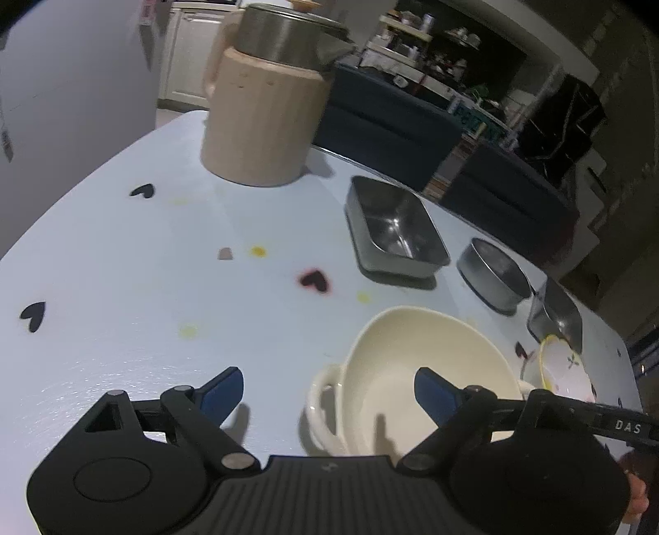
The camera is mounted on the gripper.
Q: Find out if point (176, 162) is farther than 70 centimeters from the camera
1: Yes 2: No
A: 2
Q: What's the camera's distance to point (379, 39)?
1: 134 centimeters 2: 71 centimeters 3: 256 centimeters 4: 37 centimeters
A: 1
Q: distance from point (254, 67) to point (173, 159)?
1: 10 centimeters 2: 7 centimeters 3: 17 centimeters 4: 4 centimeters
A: 3
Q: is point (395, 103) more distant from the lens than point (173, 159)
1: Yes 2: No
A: 1
